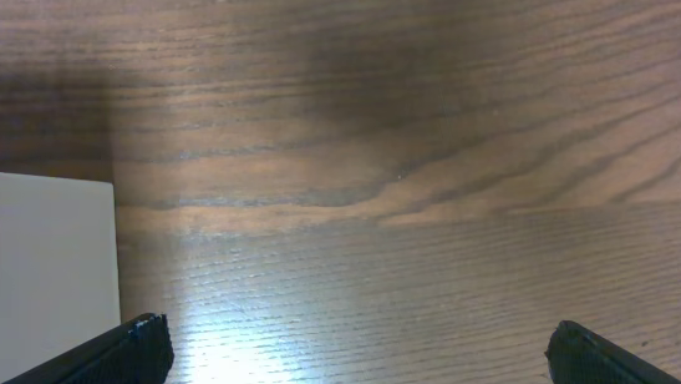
### Tell me the distance between the camera and the spot at pixel 553,178.
1. 36.7 cm
2. 23.5 cm
3. 57.2 cm
2

### Which sits closer to the camera, the spot at pixel 96,345 or the spot at pixel 164,97, in this frame?
1. the spot at pixel 96,345
2. the spot at pixel 164,97
1

### What depth does the camera see the spot at pixel 239,227 at?
1. 7.2 cm
2. 22.5 cm
3. 12.7 cm
4. 39.9 cm
2

